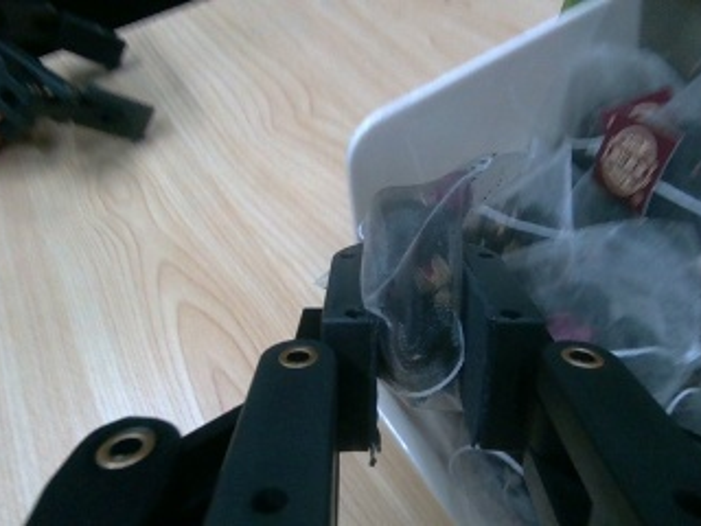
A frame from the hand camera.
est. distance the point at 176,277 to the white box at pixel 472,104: 166 mm
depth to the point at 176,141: 292 mm
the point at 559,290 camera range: 115 mm
